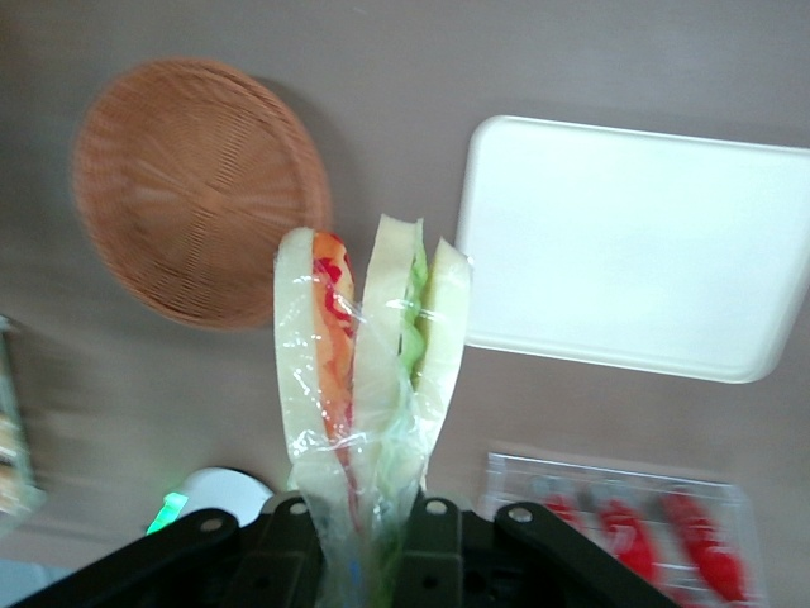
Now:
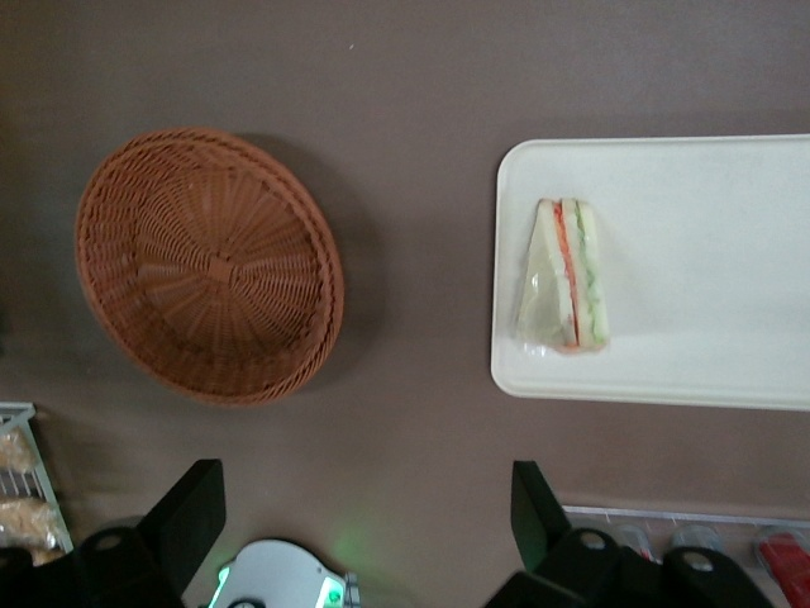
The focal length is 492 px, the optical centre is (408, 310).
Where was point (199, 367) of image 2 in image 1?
[179, 291]
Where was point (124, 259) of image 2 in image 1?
[120, 177]
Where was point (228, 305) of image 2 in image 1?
[215, 235]
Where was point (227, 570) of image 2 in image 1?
[173, 494]
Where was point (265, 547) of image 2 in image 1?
[215, 475]
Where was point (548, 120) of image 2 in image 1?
[523, 101]
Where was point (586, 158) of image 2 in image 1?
[552, 138]
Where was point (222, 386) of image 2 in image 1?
[200, 310]
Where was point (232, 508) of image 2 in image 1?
[191, 435]
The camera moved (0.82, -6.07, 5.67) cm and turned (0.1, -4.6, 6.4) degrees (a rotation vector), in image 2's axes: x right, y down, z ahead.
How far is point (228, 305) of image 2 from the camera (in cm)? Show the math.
Match in image 1: (215, 235)
Lens distortion: small
With the camera's turn undone = (215, 235) rotated by (-0.1, 4.6, -6.4) degrees = (252, 257)
Disparity in y = 257 - 305 = -48 px
Pixels from centre = 257 - 310 = -53 px
Depth = (focal length * move down - pixels from centre * move ahead) / disparity = (492 * (-6.07) - (-53) * 5.67) / (-48) = (-2986.44 - (-300.51)) / (-48) = -2685.93 / (-48) = 56.0 cm
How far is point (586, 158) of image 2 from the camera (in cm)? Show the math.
Match in image 1: (552, 138)
Lens distortion: small
With the camera's turn undone = (552, 138) rotated by (-0.1, 4.6, -6.4) degrees = (575, 117)
Disparity in y = 117 - 158 = -41 px
Pixels from centre = 117 - 310 = -193 px
Depth = (focal length * move down - pixels from centre * move ahead) / disparity = (492 * (-6.07) - (-193) * 5.67) / (-41) = (-2986.44 - (-1094.31)) / (-41) = -1892.13 / (-41) = 46.1 cm
